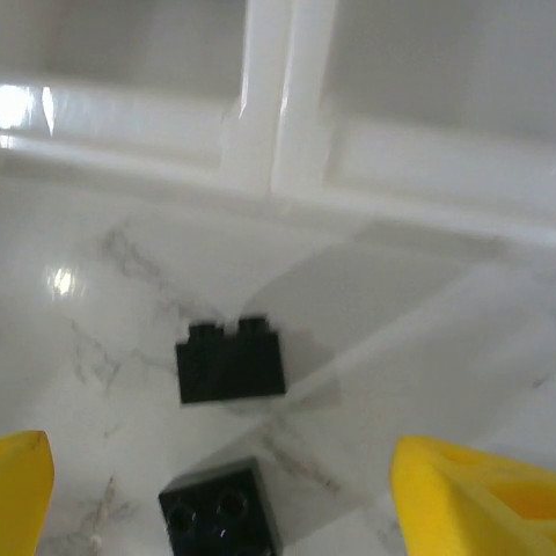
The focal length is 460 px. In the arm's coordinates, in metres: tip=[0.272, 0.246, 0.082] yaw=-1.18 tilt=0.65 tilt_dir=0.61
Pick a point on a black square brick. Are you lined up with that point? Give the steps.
Black square brick: pixel (217, 504)
Spot straight below the gripper: (254, 424)
Offset right in the image ~ -0.010 m
Offset up in the image ~ -0.022 m
Image right, in the arm's axes = (cos(yaw), sin(yaw)) = (cos(-1.18), sin(-1.18)) = (0.381, -0.925)
Image up, in the arm's axes = (-sin(yaw), cos(yaw)) = (0.925, 0.381)
Move = offset right * image right + offset up * image up = -0.010 * (0.381, -0.925) + (-0.022) * (0.925, 0.381) = (-0.024, 0.001) m
Goal = tip + move = (0.272, 0.246) + (-0.024, 0.001) = (0.248, 0.247) m
Length of the move = sqrt((-0.024)**2 + 0.001**2) = 0.024 m
Lined up (within 0.02 m)? 0.024 >= 0.02, so no
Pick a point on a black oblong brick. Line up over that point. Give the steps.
Black oblong brick: pixel (231, 363)
Spot straight below the gripper: (254, 424)
Offset right in the image ~ -0.004 m
Offset up in the image ~ 0.020 m
Image right, in the arm's axes = (cos(yaw), sin(yaw)) = (cos(-1.18), sin(-1.18)) = (0.381, -0.925)
Image up, in the arm's axes = (-sin(yaw), cos(yaw)) = (0.925, 0.381)
Move = offset right * image right + offset up * image up = -0.004 * (0.381, -0.925) + 0.020 * (0.925, 0.381) = (0.017, 0.011) m
Goal = tip + move = (0.272, 0.246) + (0.017, 0.011) = (0.289, 0.257) m
Length of the move = sqrt(0.017**2 + 0.011**2) = 0.02025 m
Lined up to begin with (within 0.02 m)? 0.02025 >= 0.02, so no
